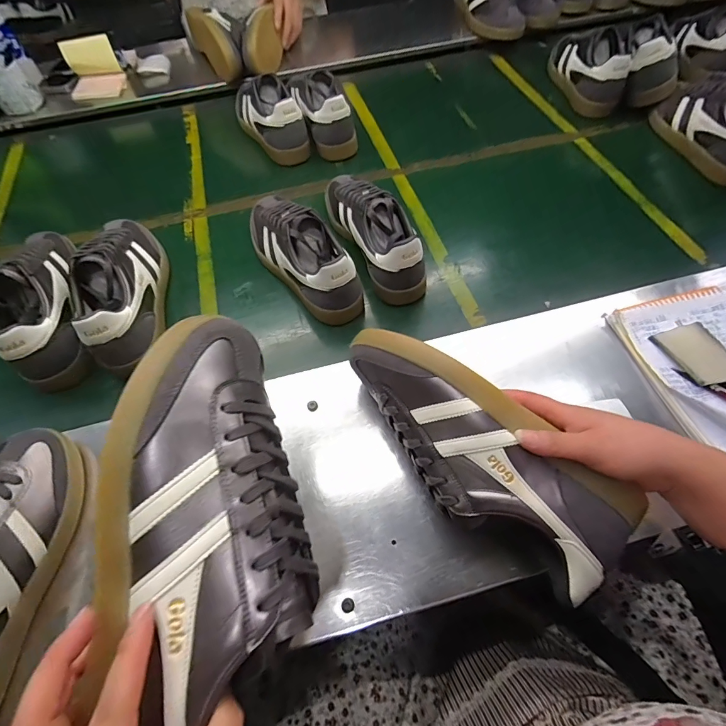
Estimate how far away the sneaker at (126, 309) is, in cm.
53.4
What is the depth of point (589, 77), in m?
0.737
